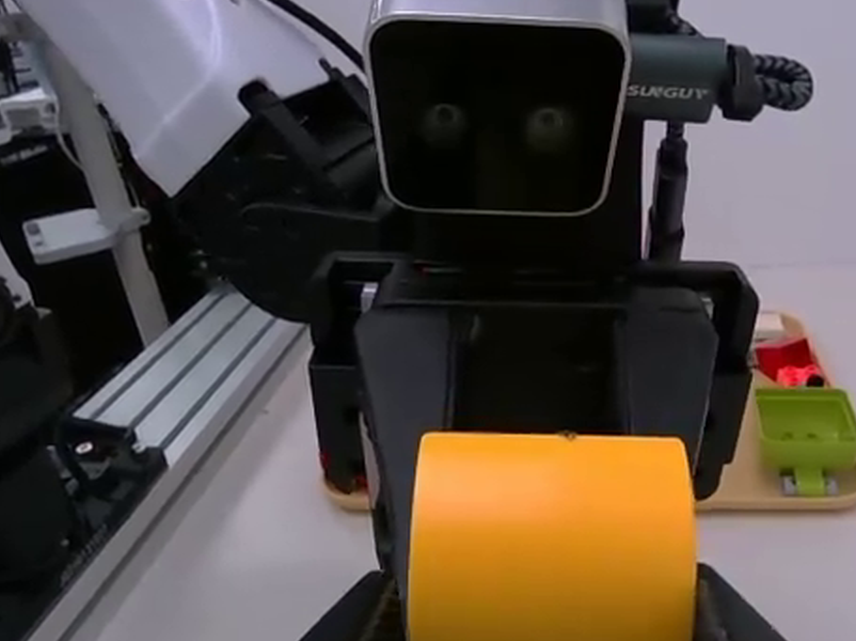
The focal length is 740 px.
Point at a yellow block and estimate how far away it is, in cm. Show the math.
Location: (554, 546)
Opposite edges: (407, 605), (693, 611)
Size in pixels = √((693 - 407)² + (611 - 605)²) = 286 px
Real size ≈ 3.2 cm
Distance from the camera = focal length × real size / size in pixels = 740 × 3.2 / 286 = 8.3 cm
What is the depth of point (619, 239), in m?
0.166
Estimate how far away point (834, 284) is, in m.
0.767
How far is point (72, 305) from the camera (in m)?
1.218
